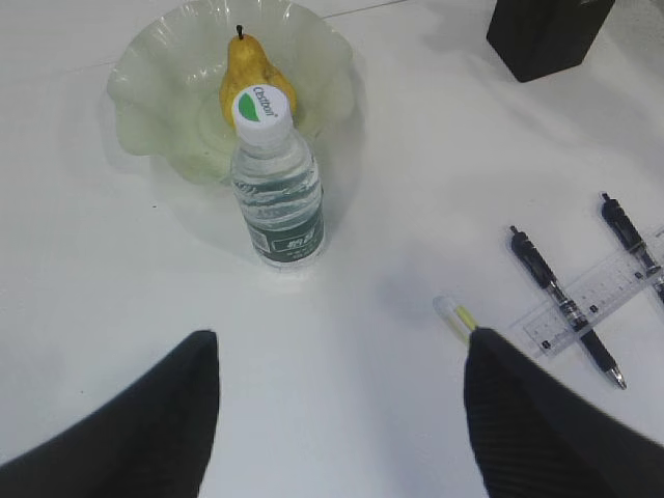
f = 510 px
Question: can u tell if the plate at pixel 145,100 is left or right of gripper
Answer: left

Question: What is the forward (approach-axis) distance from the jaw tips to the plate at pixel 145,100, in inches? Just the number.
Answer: 14.8

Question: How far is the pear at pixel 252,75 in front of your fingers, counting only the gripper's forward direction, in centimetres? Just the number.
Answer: 35.1

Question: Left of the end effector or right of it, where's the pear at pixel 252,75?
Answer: left

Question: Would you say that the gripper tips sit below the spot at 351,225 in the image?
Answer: yes

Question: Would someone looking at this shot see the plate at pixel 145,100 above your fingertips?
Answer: yes

